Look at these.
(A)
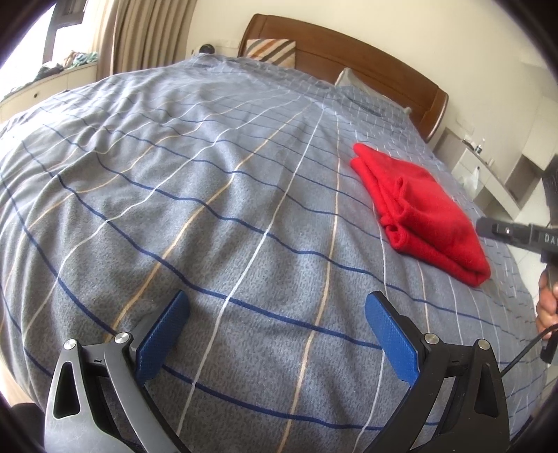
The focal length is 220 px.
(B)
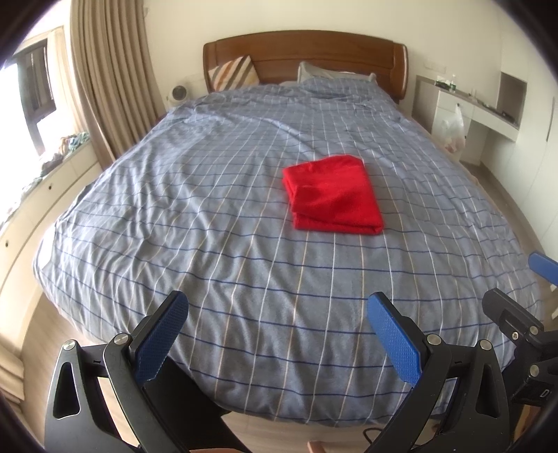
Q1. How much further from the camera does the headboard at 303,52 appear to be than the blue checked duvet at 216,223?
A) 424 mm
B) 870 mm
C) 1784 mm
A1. B)

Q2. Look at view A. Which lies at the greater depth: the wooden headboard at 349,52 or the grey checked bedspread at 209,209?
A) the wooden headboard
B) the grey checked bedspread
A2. A)

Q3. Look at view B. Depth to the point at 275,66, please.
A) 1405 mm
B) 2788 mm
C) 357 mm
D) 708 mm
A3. A)

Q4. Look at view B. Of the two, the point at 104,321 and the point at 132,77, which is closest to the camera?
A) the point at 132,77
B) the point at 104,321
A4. B)

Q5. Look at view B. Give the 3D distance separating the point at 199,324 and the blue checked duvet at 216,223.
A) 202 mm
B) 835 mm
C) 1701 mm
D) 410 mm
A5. A)

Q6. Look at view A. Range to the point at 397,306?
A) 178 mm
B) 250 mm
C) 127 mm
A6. C)

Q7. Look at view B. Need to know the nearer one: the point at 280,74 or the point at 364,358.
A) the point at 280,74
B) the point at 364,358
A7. B)

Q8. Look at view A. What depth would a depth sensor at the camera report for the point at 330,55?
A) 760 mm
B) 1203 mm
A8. B)

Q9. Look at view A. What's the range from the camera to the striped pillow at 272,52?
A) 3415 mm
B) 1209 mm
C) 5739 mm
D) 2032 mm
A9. B)

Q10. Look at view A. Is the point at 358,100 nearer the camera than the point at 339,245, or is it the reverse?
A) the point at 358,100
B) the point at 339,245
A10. B)

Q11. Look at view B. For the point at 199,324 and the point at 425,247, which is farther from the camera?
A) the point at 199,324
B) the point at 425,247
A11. B)

